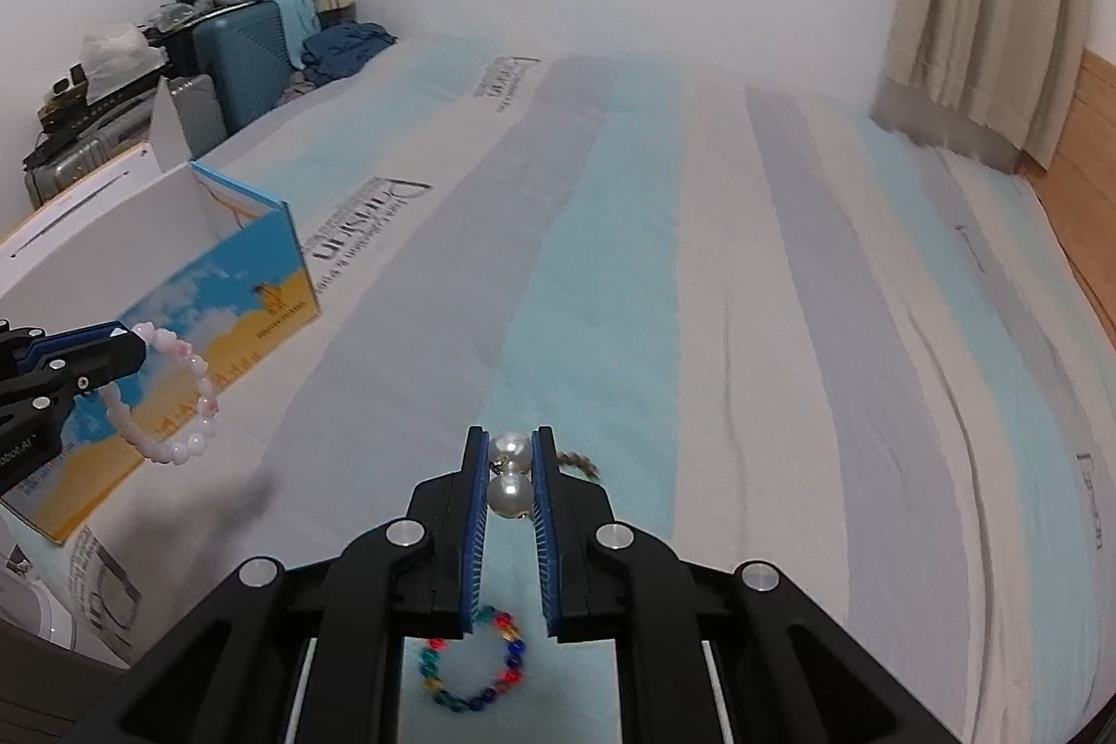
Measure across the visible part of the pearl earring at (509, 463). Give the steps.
True size: about 2.3 cm
Opposite edges: (508, 432), (511, 519)
Apparent size = sqrt((511 - 508)^2 + (519 - 432)^2) = 87 px
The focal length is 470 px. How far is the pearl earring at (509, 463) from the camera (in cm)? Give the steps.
Depth = focal length * true size / apparent size = 470 * 2.3 / 87 = 12.4 cm
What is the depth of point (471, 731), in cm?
19.1
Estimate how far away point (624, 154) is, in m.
0.698
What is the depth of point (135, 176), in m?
0.531
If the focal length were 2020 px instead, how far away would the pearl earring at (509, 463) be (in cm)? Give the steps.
Depth = focal length * true size / apparent size = 2020 * 2.3 / 87 = 53.4 cm
